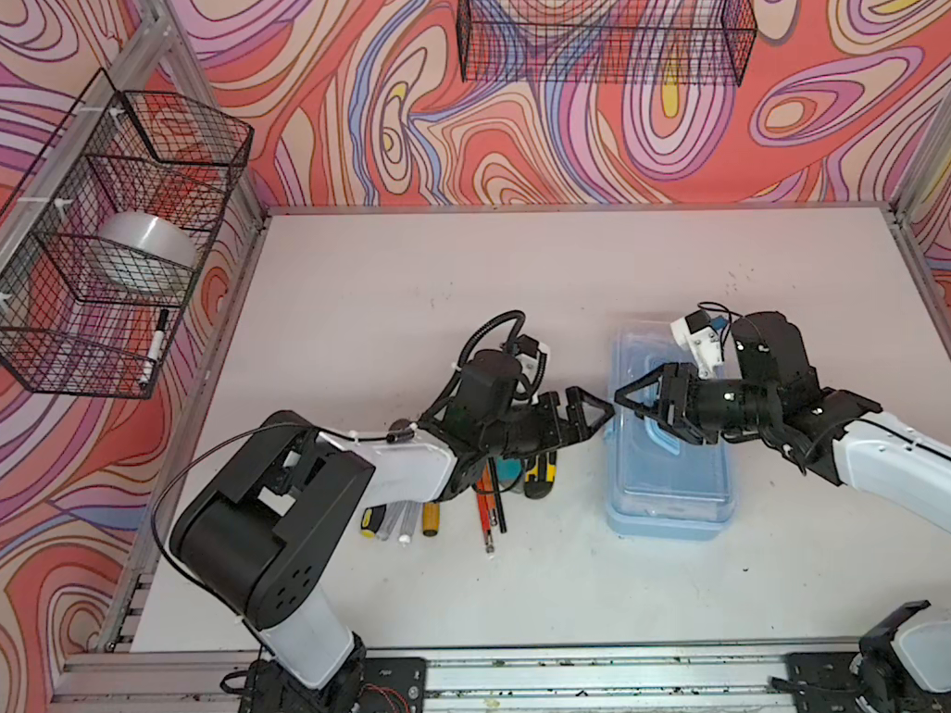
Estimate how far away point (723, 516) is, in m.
0.805
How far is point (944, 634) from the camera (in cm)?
58.9
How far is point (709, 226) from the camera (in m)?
1.217
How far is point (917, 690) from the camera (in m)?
0.631
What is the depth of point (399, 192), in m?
1.258
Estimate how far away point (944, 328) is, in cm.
112.8
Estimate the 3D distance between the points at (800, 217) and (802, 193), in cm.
4.8
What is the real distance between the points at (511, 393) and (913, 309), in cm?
72.8
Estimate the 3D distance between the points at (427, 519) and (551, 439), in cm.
20.3
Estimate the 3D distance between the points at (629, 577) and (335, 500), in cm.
49.1
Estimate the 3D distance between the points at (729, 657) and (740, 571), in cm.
9.6
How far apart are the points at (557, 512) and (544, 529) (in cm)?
2.8
